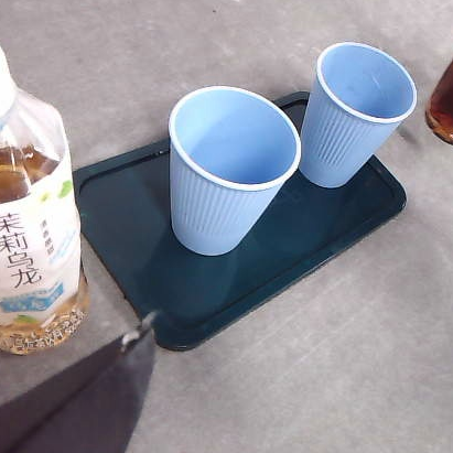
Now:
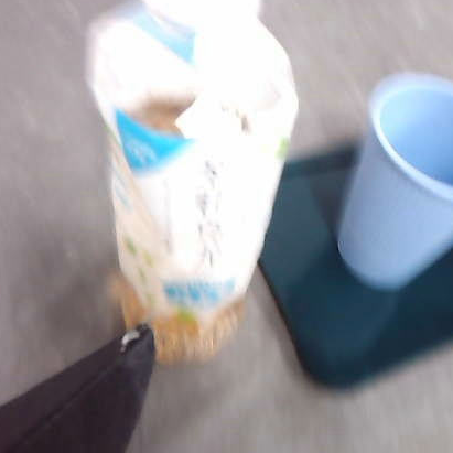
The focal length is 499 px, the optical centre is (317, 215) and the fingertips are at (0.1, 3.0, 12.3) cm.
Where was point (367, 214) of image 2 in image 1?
[186, 205]
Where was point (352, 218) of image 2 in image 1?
[175, 208]
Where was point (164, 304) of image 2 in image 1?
[3, 314]
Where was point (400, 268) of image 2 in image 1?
[228, 241]
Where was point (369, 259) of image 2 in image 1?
[200, 238]
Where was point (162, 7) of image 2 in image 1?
out of view
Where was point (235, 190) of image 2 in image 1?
[30, 228]
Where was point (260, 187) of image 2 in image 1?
[55, 220]
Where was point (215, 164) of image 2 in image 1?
[4, 216]
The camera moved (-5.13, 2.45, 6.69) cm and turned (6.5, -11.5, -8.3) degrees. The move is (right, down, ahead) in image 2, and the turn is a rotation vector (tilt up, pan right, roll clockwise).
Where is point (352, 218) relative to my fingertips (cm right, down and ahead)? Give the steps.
Same point in image 1: (175, 208)
Lens distortion: small
Corrected for the turn = (175, 208) rotated by (-6.5, 11.5, 8.3) degrees = (277, 251)
Shift in x = 277 − 352 = -75 px
Pixels from centre = 277 − 317 = -40 px
Depth = (focal length × move right − pixels from centre × move ahead) / shift = (499 × (-5.13) − (-40) × 6.69) / (-75) = (-2559.87 − (-267.6)) / (-75) = -2292.27 / (-75) = 30.6 cm
Right of the camera = (x − centre x) × depth / focal length = (352 − 317) × 30.6 / 499 = 2.1 cm
Down from the camera = (y − centre y) × depth / focal length = (218 − 215) × 30.6 / 499 = 0.2 cm
From the fingertips = (right, down, depth) − fingertips = (2.1, 0.2, 30.6) − (0.1, 3.0, 12.3) = (2.0, -2.8, 18.3) cm
Between the fingers? no
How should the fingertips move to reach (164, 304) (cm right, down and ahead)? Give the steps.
Same point in image 1: (3, 314)
Lens distortion: small
Corrected for the turn = (3, 314) rotated by (-6.5, 11.5, 8.3) degrees = (110, 325)
Shift in x = 110 − 164 = -54 px
Pixels from centre = 110 − 317 = -207 px
Depth = (focal length × move right − pixels from centre × move ahead) / shift = (499 × (-5.13) − (-207) × 6.69) / (-54) = (-2559.87 − (-1384.83)) / (-54) = -1175.04 / (-54) = 21.8 cm
Right of the camera = (x − centre x) × depth / focal length = (164 − 317) × 21.8 / 499 = -6.7 cm
Down from the camera = (y − centre y) × depth / focal length = (304 − 215) × 21.8 / 499 = 3.9 cm
From the fingertips = (right, down, depth) − fingertips = (-6.7, 3.9, 21.8) − (0.1, 3.0, 12.3) = (-6.8, 0.9, 9.5) cm
Between the fingers? no
